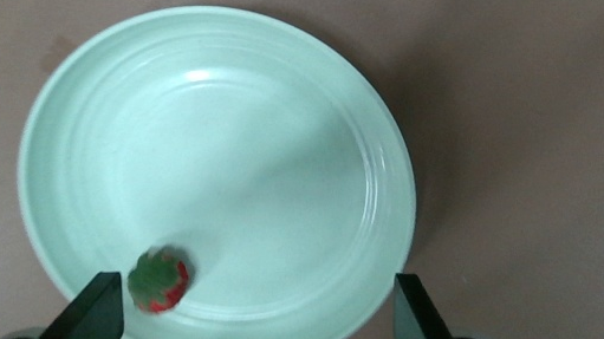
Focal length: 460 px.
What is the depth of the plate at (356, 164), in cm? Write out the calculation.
Physical span ≈ 20.0 cm
Edges: (59, 67), (376, 310)
Span in pixels = sqrt((376 - 59)^2 + (310 - 67)^2) = 399 px
Distance from the camera = focal length * physical span / span in pixels = 460 * 20.0 / 399 = 23.1 cm
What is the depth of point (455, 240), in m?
0.248
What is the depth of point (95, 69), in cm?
22.1
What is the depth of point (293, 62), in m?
0.218
